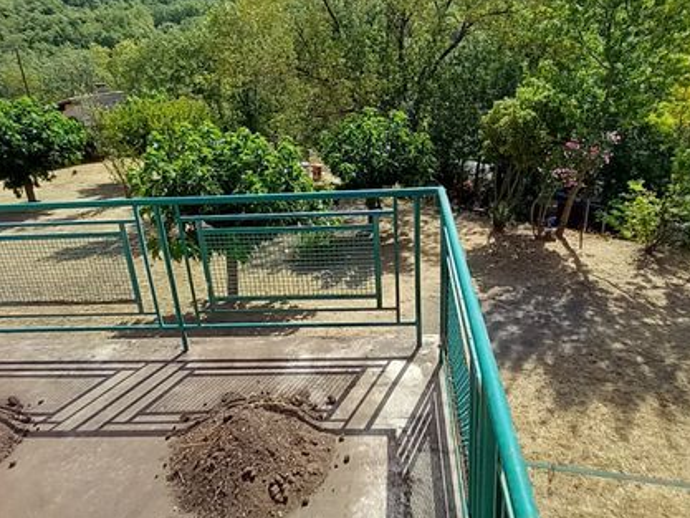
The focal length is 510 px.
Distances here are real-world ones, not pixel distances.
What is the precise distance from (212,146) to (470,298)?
4.86 metres

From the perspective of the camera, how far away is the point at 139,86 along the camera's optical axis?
2218 cm

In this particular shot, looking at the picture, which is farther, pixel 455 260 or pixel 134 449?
pixel 134 449

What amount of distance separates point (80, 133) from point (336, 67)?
7.09 meters

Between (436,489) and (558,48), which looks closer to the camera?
(436,489)

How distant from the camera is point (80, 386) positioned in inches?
146

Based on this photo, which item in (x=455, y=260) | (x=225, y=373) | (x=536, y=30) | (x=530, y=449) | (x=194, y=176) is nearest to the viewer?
(x=455, y=260)

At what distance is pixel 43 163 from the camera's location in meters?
12.6

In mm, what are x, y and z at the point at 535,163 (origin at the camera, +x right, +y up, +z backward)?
(3304, 1674, -8698)

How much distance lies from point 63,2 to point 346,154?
7554 centimetres

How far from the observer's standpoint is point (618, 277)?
8.01 metres

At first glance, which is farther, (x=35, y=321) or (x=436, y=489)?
(x=35, y=321)

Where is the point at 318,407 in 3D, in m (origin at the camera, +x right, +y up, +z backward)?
(-0.17, -0.95, -3.32)

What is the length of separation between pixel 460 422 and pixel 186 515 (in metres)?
1.51

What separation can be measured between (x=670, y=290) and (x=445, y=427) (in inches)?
248

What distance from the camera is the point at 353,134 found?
8119 mm

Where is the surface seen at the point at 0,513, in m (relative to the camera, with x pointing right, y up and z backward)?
(-1.81, -1.34, -2.76)

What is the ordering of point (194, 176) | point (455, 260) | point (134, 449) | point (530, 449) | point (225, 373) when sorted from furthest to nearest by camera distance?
point (194, 176) > point (530, 449) > point (225, 373) > point (134, 449) > point (455, 260)

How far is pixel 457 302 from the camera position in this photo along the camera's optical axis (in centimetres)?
258

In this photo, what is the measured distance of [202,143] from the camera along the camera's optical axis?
619cm

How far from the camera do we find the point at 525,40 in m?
9.79

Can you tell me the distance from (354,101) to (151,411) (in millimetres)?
9744

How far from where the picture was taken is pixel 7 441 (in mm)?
3218
